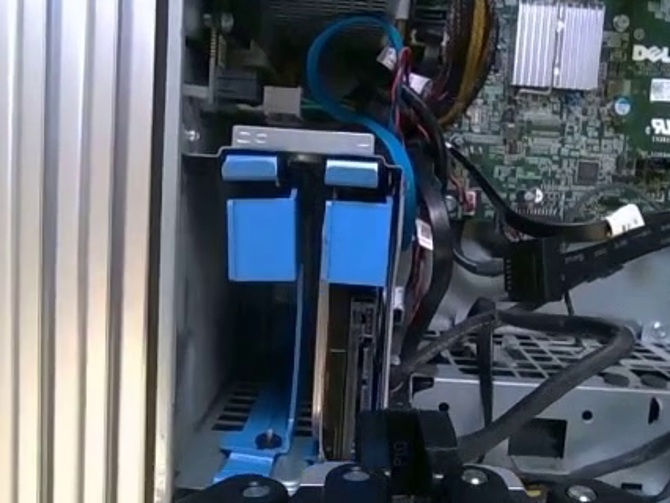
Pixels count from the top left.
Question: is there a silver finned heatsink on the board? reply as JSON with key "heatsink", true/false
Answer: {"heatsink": true}

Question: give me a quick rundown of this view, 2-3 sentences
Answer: It's the inside of an open computer case, with a metal drive cage holding blue plastic caddies near the middle. Black cables and a bright blue cable run beside the cage, and a green circuit board with a silver heatsink is at the top right. A ridged, light metallic surface fills the left side, and dark gripper parts show along the bottom edge.

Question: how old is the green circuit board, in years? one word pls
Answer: Unknown

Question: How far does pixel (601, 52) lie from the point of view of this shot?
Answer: Approximately 31.5 centimeters.

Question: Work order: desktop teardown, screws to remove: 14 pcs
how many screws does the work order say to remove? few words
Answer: 14 pcs

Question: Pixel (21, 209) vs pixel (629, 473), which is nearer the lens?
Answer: Pixel (629, 473) sits closer.

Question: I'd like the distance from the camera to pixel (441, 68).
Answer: 26.2 centimeters, roughly.

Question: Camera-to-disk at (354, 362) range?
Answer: Depth: 20.6 centimeters.

